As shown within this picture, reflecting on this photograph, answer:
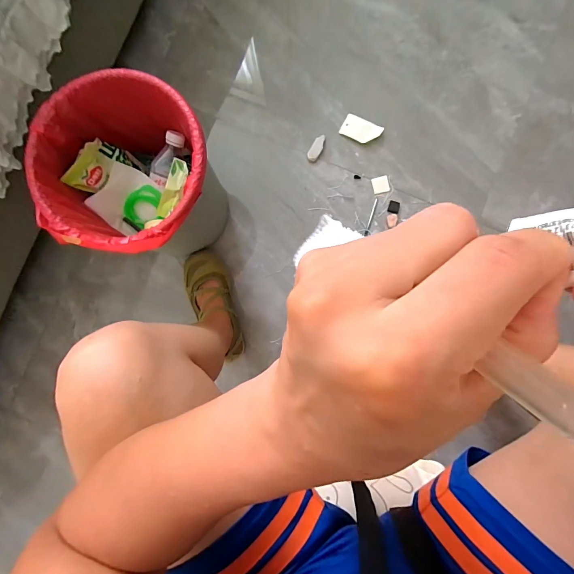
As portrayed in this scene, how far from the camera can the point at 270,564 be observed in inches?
12.42

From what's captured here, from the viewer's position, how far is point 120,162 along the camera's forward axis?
55.6cm

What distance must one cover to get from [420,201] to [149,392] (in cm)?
65.5

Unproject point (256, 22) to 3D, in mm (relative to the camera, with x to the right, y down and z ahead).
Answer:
(-71, -612, 738)

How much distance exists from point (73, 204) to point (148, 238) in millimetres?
165

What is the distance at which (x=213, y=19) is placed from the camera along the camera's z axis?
2.432 feet

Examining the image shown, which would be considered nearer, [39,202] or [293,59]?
[39,202]

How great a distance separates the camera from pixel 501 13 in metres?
0.702

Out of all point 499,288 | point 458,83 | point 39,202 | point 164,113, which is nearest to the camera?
point 499,288

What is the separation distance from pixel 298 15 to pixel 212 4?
20.4 centimetres

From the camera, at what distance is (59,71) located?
55.2 centimetres

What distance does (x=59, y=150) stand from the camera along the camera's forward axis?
0.489m

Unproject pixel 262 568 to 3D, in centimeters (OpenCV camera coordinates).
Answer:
(-2.4, 27.5, 31.2)

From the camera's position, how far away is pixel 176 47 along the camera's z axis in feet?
2.397

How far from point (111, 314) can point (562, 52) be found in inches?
45.86

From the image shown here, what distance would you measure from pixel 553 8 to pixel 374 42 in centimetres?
39.2

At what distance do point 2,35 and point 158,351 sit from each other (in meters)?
0.538

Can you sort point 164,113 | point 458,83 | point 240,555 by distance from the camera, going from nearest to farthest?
point 240,555, point 164,113, point 458,83

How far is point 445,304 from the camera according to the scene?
7.1cm

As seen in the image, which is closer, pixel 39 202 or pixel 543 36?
pixel 39 202

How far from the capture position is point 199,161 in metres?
0.446

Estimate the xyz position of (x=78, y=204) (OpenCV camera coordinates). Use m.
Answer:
(-0.339, -0.135, 0.520)

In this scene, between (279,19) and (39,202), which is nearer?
(39,202)
